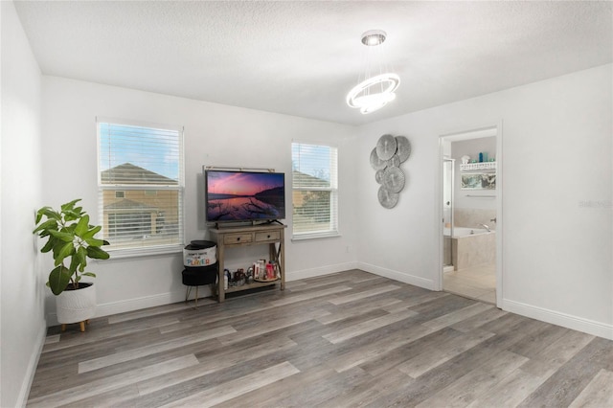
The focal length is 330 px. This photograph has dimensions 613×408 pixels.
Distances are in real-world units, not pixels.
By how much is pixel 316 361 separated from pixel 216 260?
6.30 ft

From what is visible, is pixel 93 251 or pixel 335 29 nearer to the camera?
pixel 335 29

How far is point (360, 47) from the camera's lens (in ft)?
8.78

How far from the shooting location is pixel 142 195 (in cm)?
385

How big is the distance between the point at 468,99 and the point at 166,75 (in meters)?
3.51

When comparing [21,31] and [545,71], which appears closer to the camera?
[21,31]

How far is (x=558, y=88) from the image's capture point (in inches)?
130

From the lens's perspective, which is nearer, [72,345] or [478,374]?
[478,374]

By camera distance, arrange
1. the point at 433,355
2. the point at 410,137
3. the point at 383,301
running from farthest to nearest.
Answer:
the point at 410,137, the point at 383,301, the point at 433,355

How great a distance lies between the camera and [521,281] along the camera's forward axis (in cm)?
363

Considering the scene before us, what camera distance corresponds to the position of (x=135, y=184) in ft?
12.5

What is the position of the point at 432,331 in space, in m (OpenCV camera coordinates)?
(1.21, 1.23, 3.18)

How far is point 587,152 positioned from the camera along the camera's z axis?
124 inches

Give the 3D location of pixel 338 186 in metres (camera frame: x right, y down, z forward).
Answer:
(0.54, -0.30, 5.54)

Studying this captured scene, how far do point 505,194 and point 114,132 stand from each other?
444cm

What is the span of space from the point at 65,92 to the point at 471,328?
4745mm

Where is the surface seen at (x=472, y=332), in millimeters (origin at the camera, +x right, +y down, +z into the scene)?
(1586, 1230, 3154)

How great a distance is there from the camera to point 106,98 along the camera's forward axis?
361cm

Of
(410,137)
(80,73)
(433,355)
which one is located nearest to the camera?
(433,355)

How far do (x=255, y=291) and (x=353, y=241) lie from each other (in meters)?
2.06

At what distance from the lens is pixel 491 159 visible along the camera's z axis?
21.5ft

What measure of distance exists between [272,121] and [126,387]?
361cm

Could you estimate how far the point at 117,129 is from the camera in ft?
12.1
